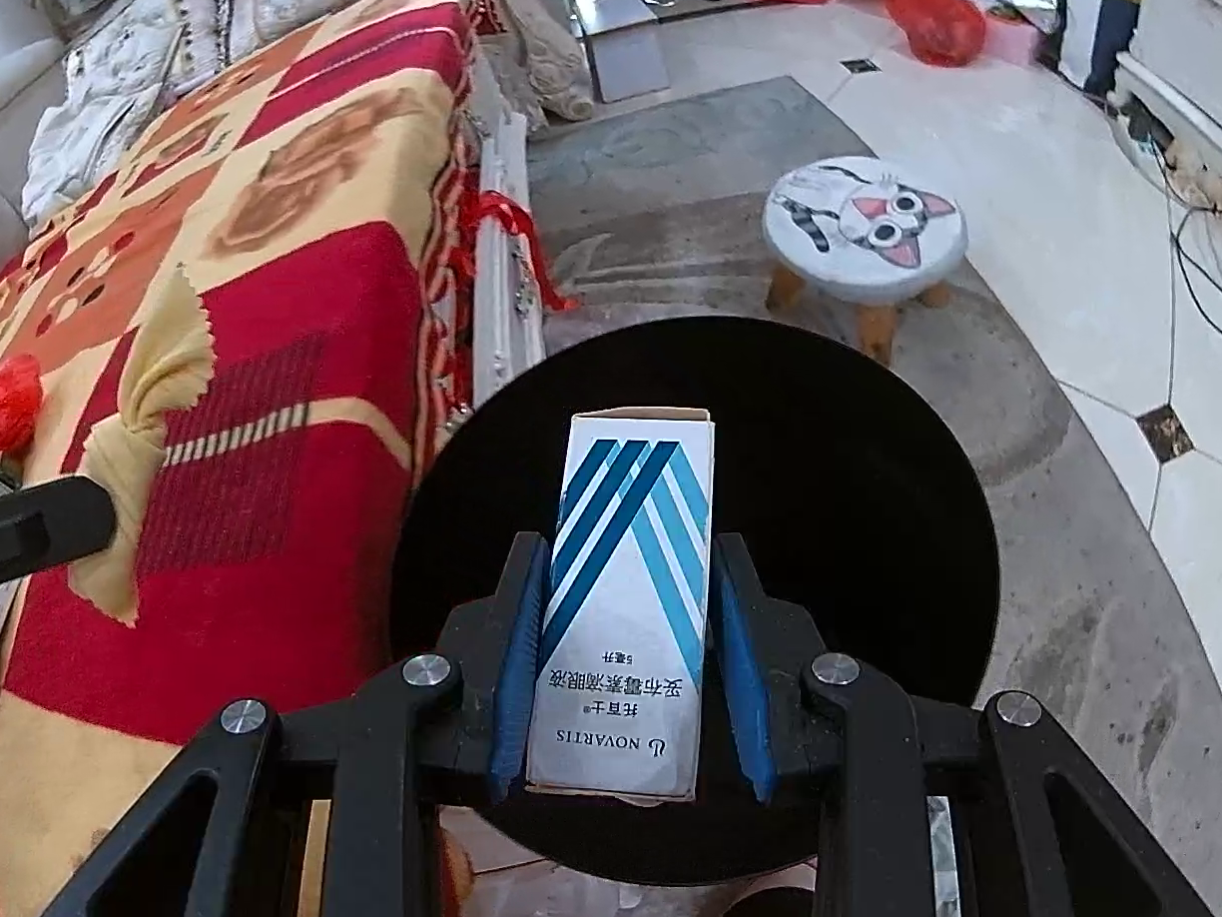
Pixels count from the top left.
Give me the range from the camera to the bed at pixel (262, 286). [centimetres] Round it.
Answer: roughly 31 centimetres
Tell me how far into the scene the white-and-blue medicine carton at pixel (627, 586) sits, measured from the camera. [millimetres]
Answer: roughly 103 millimetres
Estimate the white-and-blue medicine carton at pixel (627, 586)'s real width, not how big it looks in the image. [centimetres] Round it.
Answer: roughly 3 centimetres
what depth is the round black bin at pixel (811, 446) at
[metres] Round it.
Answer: roughly 0.23 metres
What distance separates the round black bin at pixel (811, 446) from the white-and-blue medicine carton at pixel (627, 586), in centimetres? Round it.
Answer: roughly 15 centimetres
